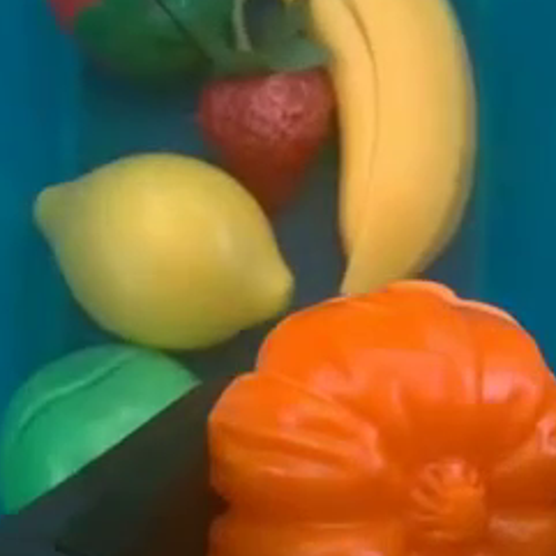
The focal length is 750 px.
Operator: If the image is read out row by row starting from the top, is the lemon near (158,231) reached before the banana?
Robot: no
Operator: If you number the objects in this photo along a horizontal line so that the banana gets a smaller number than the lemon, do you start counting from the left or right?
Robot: right
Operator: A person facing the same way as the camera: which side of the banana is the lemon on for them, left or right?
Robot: left
